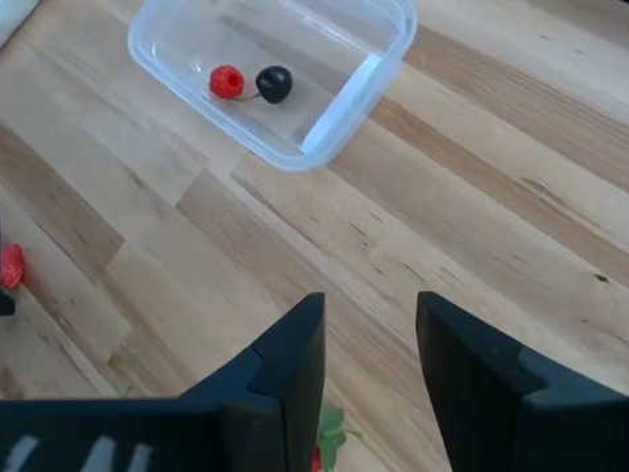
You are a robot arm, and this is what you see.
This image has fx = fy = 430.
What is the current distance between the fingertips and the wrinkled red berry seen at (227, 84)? 0.245 m
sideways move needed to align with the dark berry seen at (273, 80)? Left 0.052 m
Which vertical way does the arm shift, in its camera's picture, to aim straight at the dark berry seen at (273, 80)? Up
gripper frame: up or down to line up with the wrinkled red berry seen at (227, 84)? Up
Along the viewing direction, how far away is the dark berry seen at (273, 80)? 0.286 m
